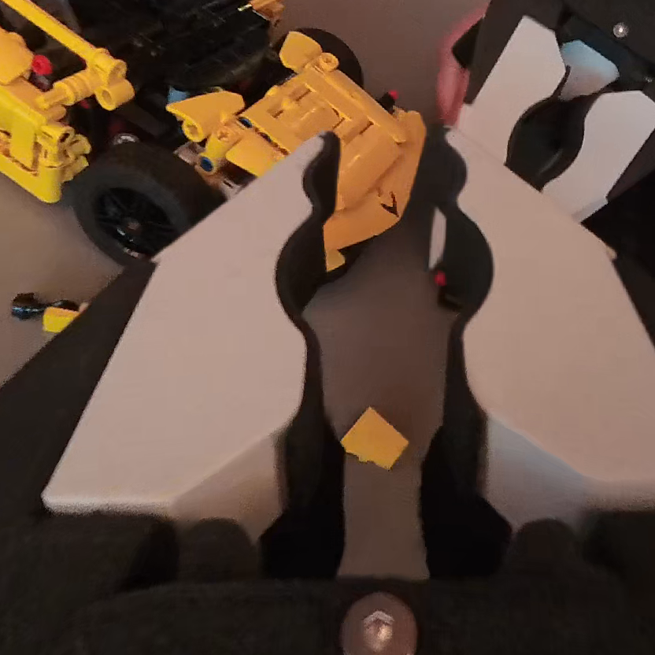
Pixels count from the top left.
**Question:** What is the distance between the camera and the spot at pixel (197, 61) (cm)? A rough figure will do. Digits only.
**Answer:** 21

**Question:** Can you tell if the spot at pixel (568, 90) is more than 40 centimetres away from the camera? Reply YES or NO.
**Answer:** NO.

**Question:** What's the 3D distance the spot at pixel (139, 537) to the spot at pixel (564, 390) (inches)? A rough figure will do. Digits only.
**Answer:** 2

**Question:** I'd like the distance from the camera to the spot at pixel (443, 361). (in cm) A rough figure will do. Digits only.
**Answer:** 23

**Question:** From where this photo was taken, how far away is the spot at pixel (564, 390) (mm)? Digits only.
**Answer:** 75

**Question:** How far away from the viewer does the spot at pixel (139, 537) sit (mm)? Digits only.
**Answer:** 68

